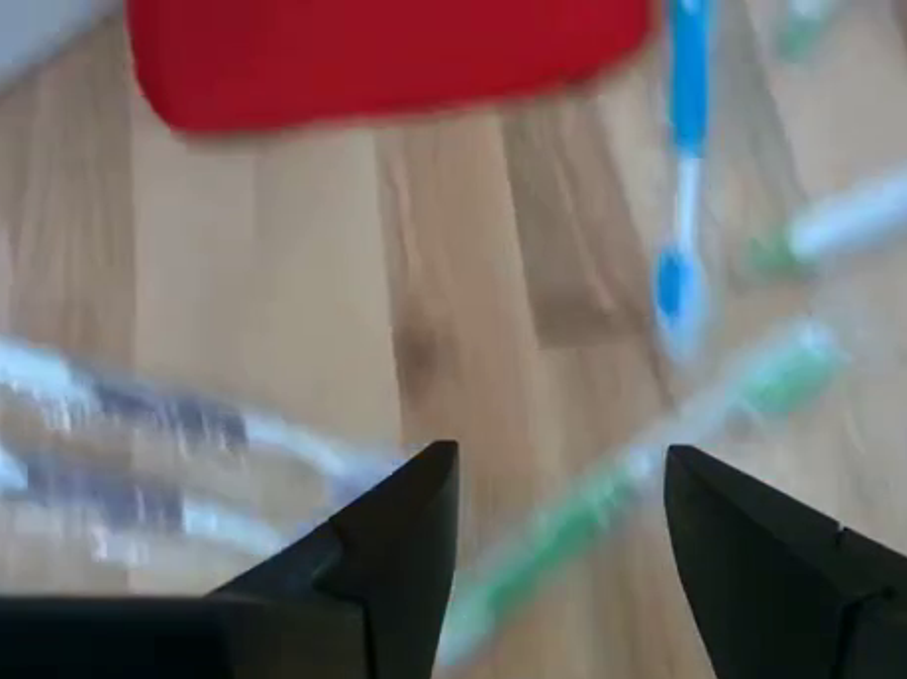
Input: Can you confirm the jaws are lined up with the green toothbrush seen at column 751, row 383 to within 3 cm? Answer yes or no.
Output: no
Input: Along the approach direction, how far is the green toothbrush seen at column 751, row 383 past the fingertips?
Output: roughly 0.07 m
